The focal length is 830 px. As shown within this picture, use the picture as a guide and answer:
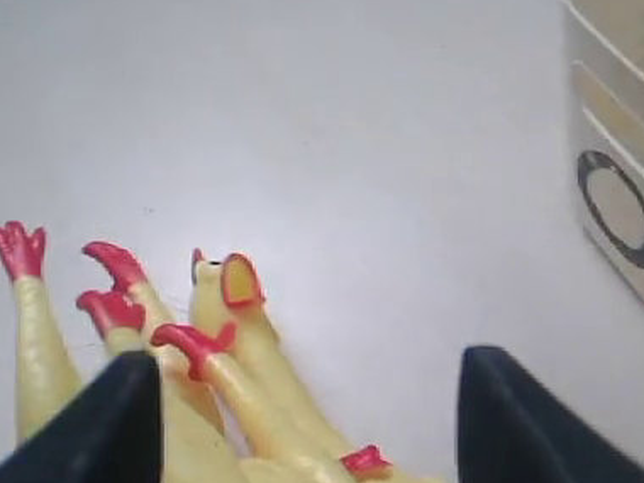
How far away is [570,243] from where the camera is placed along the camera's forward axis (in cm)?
45.6

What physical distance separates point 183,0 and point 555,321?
1.432ft

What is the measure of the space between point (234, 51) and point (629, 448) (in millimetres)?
403

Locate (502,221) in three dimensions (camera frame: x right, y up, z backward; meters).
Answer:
(0.102, 0.012, -0.474)

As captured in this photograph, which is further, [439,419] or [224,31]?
[224,31]

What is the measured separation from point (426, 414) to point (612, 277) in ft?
0.403

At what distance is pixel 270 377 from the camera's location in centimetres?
36.9

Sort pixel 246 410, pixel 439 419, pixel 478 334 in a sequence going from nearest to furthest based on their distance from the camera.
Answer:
pixel 246 410 < pixel 439 419 < pixel 478 334

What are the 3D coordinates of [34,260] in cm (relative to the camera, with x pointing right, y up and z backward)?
(-13.0, -0.8, -37.7)

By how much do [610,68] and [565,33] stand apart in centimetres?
4.0

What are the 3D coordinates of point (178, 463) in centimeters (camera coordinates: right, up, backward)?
(-4.1, -6.3, -24.2)

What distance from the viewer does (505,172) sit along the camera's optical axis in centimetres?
50.0

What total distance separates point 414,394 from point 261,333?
81 mm

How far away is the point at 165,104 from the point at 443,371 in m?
0.302

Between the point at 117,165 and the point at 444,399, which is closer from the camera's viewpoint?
the point at 444,399

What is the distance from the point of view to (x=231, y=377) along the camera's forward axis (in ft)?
1.115

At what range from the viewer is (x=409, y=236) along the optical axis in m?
0.479

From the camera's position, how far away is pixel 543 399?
0.101 metres

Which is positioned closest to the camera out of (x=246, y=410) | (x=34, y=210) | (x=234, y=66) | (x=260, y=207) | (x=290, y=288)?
(x=246, y=410)

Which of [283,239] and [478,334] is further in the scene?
[283,239]

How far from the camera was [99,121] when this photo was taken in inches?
23.66

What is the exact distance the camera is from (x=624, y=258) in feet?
1.353

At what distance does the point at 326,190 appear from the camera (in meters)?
0.515
